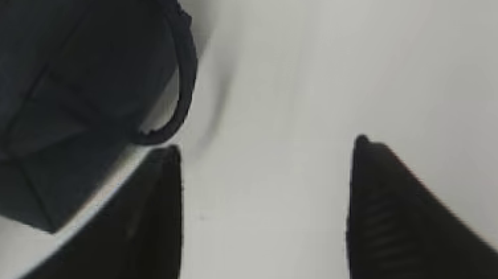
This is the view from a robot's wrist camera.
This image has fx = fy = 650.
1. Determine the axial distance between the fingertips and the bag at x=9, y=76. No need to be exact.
9 in
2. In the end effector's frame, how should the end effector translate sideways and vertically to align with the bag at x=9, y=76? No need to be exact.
5 in to the left, 3 in down
